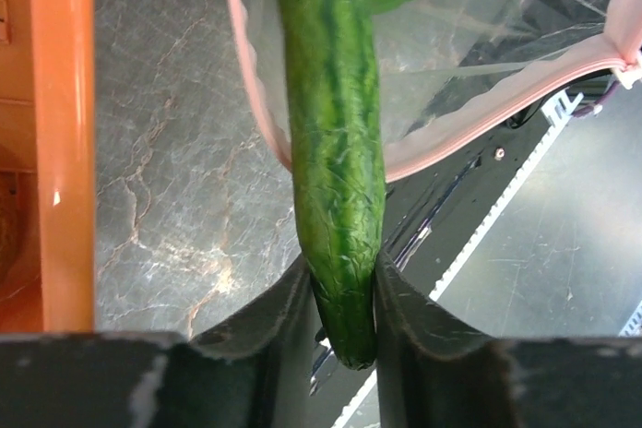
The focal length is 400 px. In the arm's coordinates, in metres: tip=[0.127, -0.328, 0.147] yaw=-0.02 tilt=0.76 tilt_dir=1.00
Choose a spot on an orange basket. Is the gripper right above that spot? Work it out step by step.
Orange basket: at (23, 133)
Going straight down, the gripper lands at: (254, 189)
Gap right in the picture ≈ -0.114 m
Gap up in the picture ≈ 0.045 m
Picture right, in the arm's axes = (cos(yaw), sin(yaw)) = (cos(-0.02), sin(-0.02)) = (1.000, -0.020)
Picture up, in the arm's axes = (-sin(yaw), cos(yaw)) = (0.020, 1.000)
Move = gap right * picture right + gap up * picture up = -0.114 * (1.000, -0.020) + 0.045 * (0.020, 1.000) = (-0.113, 0.047) m
New position = tip + move = (0.127, -0.328) + (-0.113, 0.047) = (0.014, -0.281) m
Length of the move = sqrt((-0.113)^2 + 0.047^2) = 0.122 m
Lined up (within 0.02 m)? 0.122 >= 0.02, so no
